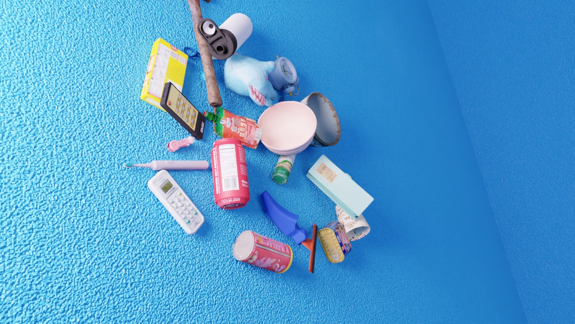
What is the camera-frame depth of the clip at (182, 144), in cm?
84.8
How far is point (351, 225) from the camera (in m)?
1.159
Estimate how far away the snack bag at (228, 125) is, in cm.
97.0
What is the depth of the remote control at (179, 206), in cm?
79.2
